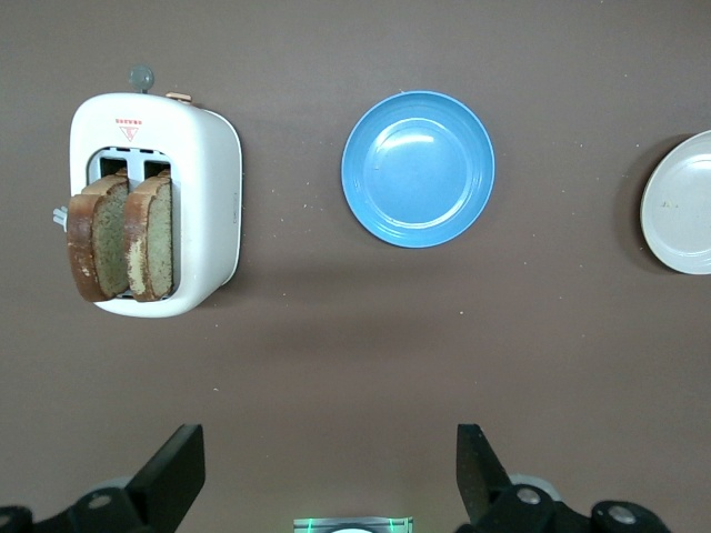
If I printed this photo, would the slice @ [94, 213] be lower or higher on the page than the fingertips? higher
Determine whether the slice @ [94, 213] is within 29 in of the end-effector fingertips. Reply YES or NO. YES
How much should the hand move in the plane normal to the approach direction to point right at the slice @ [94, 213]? left: 8.3 in, up: 3.7 in
